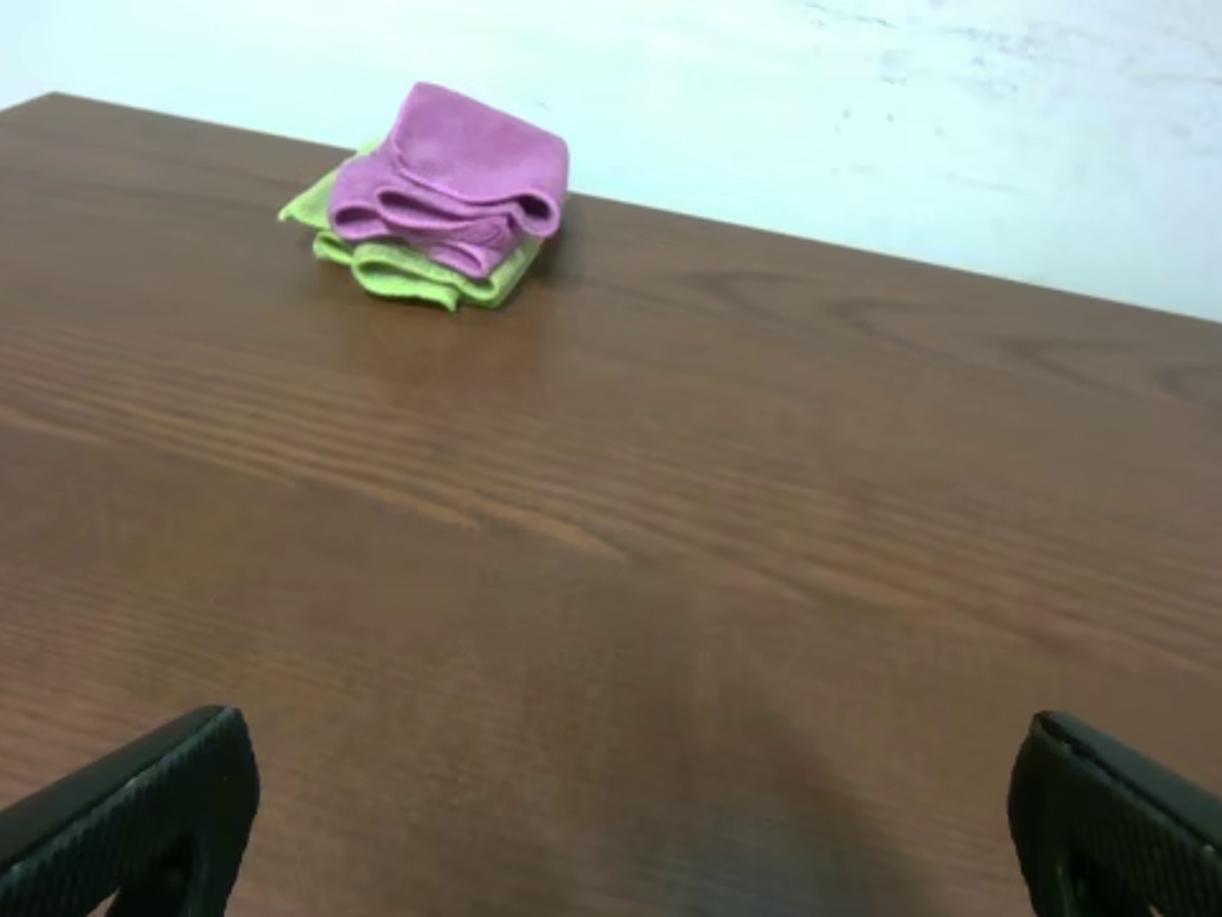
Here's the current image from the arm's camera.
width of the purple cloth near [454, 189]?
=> about 10.5 cm
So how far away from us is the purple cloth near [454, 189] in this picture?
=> about 42.9 cm
